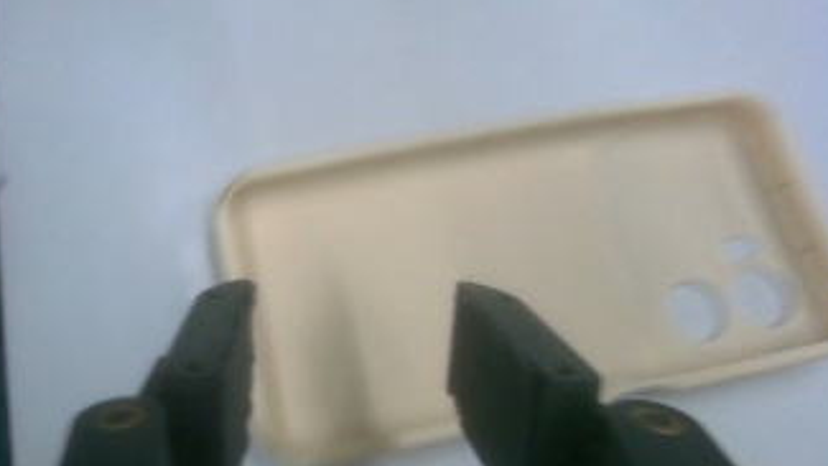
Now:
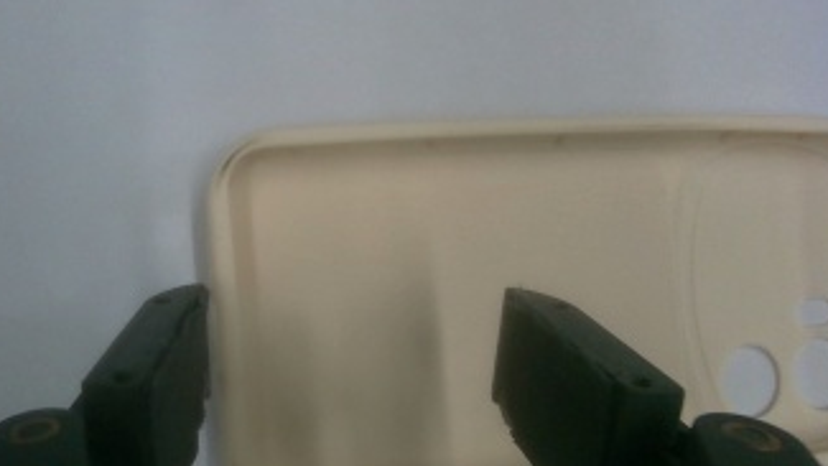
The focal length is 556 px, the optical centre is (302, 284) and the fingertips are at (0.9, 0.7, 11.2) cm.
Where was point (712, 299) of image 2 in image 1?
[640, 250]
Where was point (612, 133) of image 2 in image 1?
[524, 136]
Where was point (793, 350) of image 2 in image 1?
[726, 281]
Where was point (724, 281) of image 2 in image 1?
[647, 235]
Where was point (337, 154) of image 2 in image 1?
[310, 180]
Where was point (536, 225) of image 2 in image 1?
[475, 216]
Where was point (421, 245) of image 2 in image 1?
[386, 245]
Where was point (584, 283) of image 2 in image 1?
[525, 256]
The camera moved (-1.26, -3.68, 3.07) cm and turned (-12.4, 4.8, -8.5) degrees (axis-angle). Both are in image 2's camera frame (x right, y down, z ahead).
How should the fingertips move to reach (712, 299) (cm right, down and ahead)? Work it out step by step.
Same point in image 1: (640, 250)
Lens distortion: small
Corrected for the turn = (640, 250) rotated by (12.4, -4.8, 8.5) degrees = (597, 178)
Disparity in y = 178 − 299 = -121 px
Pixels from centre = 178 − 284 = -106 px
Depth = (focal length × move down − pixels from centre × move ahead) / disparity = (556 × (-3.68) − (-106) × 3.07) / (-121) = (-2046.08 − (-325.42)) / (-121) = -1720.66 / (-121) = 14.2 cm
Right of the camera = (x − centre x) × depth / focal length = (712 − 302) × 14.2 / 556 = 10.5 cm
Down from the camera = (y − centre y) × depth / focal length = (299 − 284) × 14.2 / 556 = 0.4 cm
From the fingertips = (right, down, depth) − fingertips = (10.5, 0.4, 14.2) − (0.9, 0.7, 11.2) = (9.6, -0.3, 3.0) cm
Is that point where the fingertips would close? no
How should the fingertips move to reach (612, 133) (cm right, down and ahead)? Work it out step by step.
Same point in image 1: (524, 136)
Lens distortion: small
Corrected for the turn = (524, 136) rotated by (12.4, -4.8, 8.5) degrees = (516, 39)
Disparity in x = 516 − 612 = -96 px
Pixels from centre = 516 − 302 = 214 px
Depth = (focal length × move right − pixels from centre × move ahead) / disparity = (556 × (-1.26) − 214 × 3.07) / (-96) = (-700.56 − 656.98) / (-96) = -1357.54 / (-96) = 14.1 cm
Right of the camera = (x − centre x) × depth / focal length = (612 − 302) × 14.1 / 556 = 7.9 cm
Down from the camera = (y − centre y) × depth / focal length = (133 − 284) × 14.1 / 556 = -3.8 cm
From the fingertips = (right, down, depth) − fingertips = (7.9, -3.8, 14.1) − (0.9, 0.7, 11.2) = (7.0, -4.5, 2.9) cm
Is that point where the fingertips would close? no
